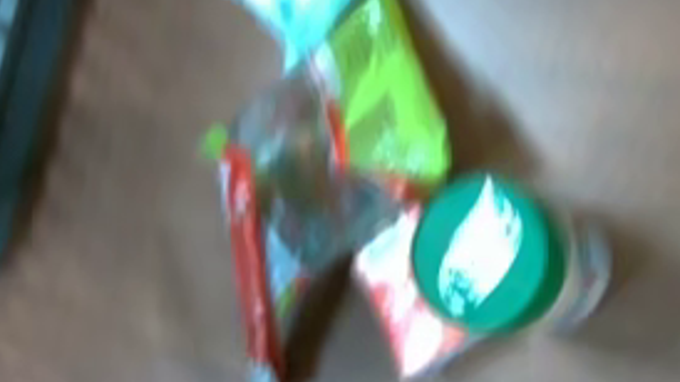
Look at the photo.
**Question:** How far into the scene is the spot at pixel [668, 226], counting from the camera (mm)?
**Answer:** 365 millimetres

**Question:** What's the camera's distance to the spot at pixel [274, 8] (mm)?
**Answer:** 498 millimetres

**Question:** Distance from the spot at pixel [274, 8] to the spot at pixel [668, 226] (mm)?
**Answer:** 267 millimetres

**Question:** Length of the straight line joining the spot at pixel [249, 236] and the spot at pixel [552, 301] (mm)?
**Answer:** 182 millimetres

